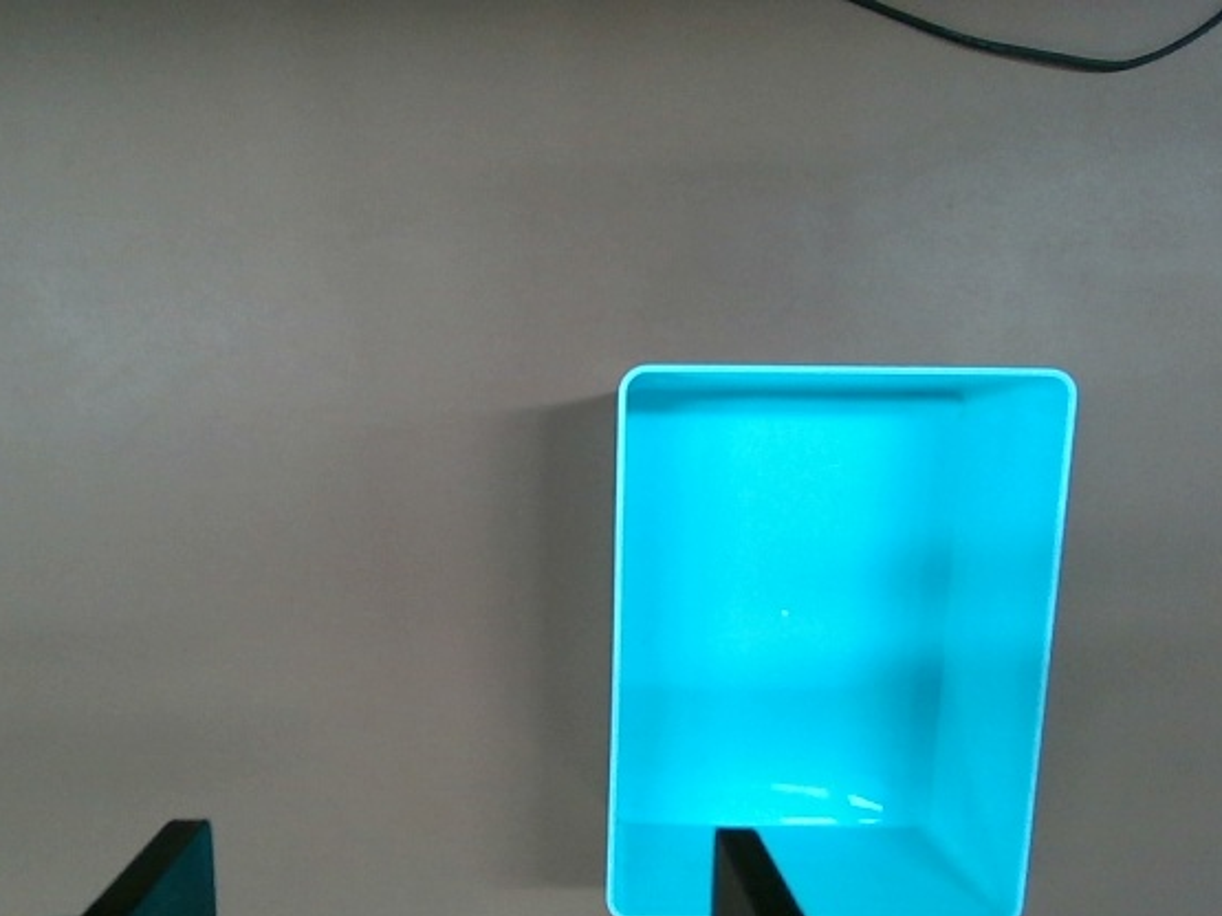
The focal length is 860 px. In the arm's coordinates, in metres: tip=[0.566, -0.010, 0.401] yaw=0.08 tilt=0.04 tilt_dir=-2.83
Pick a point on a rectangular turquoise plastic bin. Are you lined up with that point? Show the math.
Rectangular turquoise plastic bin: pixel (837, 533)
Spot straight below the gripper: (529, 545)
Error right in the image ≈ 0.200 m
Error up in the image ≈ 0.005 m
Image right, in the arm's axes = (cos(yaw), sin(yaw)) = (cos(0.08), sin(0.08)) = (0.997, 0.080)
Image up, in the arm's axes = (-sin(yaw), cos(yaw)) = (-0.080, 0.997)
Move = error right * image right + error up * image up = 0.200 * (0.997, 0.080) + 0.005 * (-0.080, 0.997) = (0.199, 0.021) m
Goal = tip + move = (0.566, -0.010) + (0.199, 0.021) = (0.765, 0.011) m
Length of the move = sqrt(0.199^2 + 0.021^2) = 0.200 m
Lined up (within 0.02 m)? 0.200 >= 0.02, so no
